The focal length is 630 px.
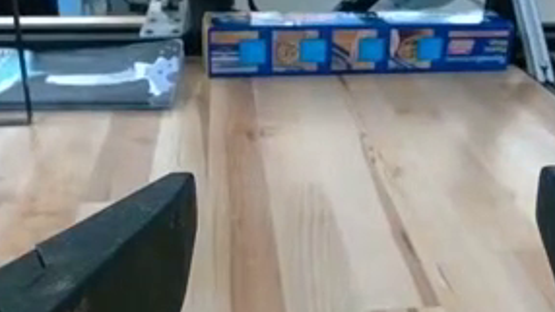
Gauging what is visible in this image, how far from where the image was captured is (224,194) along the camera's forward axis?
0.469 meters

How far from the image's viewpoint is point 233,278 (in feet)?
1.263

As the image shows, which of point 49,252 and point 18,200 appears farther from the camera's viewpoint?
point 18,200

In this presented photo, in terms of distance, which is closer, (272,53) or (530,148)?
(530,148)

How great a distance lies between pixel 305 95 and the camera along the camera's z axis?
638 millimetres

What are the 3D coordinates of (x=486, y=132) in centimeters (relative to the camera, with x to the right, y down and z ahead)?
(19.1, -2.1, 56.6)

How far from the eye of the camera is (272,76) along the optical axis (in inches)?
27.13

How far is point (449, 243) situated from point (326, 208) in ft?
0.291

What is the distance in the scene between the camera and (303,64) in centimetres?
68.7

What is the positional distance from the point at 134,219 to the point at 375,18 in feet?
2.100

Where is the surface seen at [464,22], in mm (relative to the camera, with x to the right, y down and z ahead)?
(212, -151, 689)

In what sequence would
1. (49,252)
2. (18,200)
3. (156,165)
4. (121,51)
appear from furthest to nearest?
(121,51) → (156,165) → (18,200) → (49,252)

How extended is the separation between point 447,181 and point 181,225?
41.8 centimetres

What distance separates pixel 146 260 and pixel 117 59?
64.9cm

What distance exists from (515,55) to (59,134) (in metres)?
0.517

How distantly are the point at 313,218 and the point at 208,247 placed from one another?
7.6 centimetres

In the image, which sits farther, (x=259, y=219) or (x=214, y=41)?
(x=214, y=41)

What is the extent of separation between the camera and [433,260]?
398 millimetres

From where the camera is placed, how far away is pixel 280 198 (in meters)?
0.464

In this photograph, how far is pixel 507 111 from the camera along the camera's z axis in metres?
0.608

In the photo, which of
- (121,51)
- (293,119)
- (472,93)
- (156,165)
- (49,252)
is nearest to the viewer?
(49,252)

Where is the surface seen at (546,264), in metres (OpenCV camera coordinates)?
(0.169, 0.068, 0.394)

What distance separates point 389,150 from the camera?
20.95 inches
